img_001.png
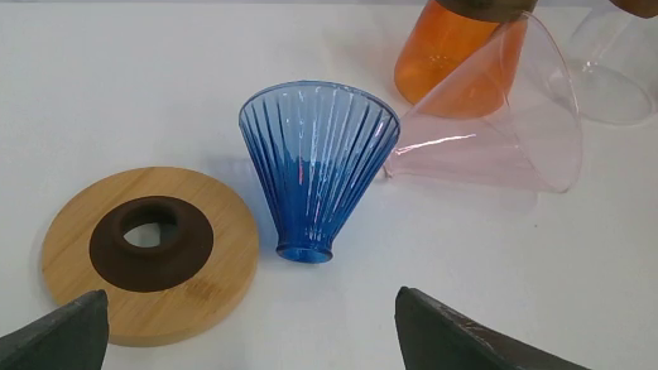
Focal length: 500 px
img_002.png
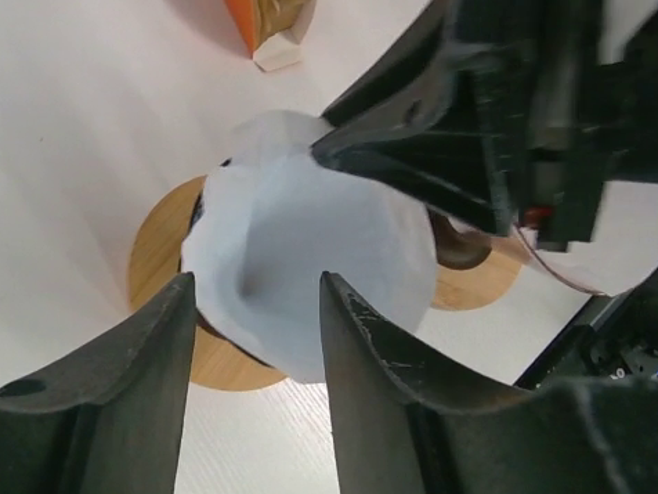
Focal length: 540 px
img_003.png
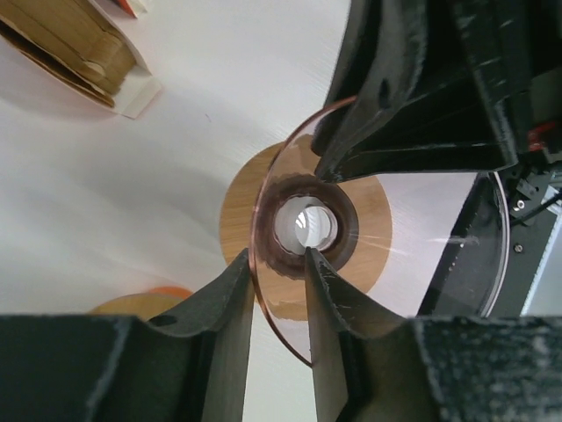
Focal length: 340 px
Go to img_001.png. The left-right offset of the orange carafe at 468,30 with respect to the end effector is 15 centimetres to the right.
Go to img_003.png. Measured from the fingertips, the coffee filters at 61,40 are 26 centimetres away.
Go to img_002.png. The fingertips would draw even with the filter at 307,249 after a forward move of 7 centimetres.
